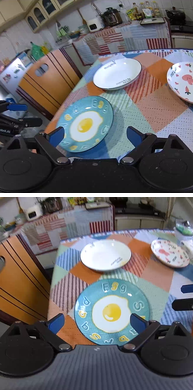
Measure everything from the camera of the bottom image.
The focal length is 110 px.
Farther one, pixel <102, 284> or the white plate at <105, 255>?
The white plate at <105, 255>, by depth.
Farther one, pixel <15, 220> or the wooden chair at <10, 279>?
Pixel <15, 220>, by depth.
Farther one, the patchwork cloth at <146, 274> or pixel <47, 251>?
Pixel <47, 251>, by depth.
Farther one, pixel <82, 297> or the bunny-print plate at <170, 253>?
The bunny-print plate at <170, 253>, by depth.
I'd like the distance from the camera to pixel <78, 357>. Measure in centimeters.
Close to 5 centimeters.
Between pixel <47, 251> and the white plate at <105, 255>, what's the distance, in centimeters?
About 118 centimeters, straight-line.
